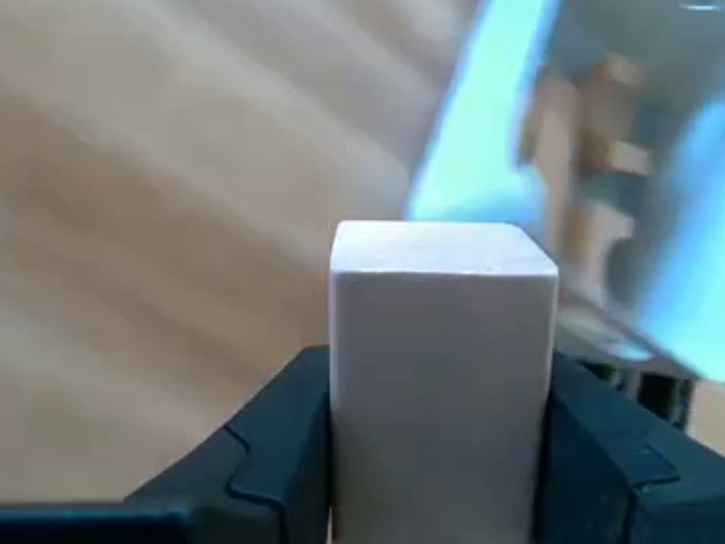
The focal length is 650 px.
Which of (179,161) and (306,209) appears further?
(306,209)

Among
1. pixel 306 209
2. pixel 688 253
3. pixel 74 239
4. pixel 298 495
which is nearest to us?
pixel 298 495

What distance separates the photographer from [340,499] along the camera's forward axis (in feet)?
0.285

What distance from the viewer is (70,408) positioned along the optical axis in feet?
0.670

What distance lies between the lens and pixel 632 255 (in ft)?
1.128

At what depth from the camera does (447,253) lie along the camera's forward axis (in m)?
0.089

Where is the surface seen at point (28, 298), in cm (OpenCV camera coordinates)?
(-10.4, 0.8, 20.0)

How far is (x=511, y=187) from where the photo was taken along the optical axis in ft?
0.746

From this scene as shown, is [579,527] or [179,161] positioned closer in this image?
[579,527]

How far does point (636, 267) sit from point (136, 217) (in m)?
0.254

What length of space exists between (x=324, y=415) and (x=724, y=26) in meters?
0.351

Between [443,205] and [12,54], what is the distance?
16.1 centimetres

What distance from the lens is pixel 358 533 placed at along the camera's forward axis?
0.088 m

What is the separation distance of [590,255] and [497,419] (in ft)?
0.845

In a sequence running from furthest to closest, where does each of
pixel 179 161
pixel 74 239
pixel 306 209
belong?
1. pixel 306 209
2. pixel 179 161
3. pixel 74 239

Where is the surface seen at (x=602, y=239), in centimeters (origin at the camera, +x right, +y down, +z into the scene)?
(12.2, -1.7, 32.8)

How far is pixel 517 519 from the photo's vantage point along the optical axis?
8.7 cm

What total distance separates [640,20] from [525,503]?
34.0 centimetres

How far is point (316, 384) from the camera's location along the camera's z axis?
8.9 cm

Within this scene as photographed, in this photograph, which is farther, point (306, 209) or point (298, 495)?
point (306, 209)

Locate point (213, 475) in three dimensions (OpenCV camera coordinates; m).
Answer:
(-0.015, 0.020, 0.064)

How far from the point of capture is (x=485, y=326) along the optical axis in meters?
0.081

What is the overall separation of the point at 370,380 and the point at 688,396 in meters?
0.362
